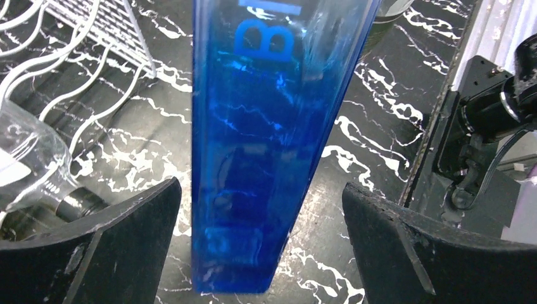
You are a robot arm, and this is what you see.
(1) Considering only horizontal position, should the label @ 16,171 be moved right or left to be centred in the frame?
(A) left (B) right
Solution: (B) right
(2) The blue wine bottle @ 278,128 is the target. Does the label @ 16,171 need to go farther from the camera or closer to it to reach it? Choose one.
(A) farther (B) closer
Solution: (B) closer
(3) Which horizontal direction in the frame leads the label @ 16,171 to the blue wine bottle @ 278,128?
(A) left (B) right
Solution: (B) right
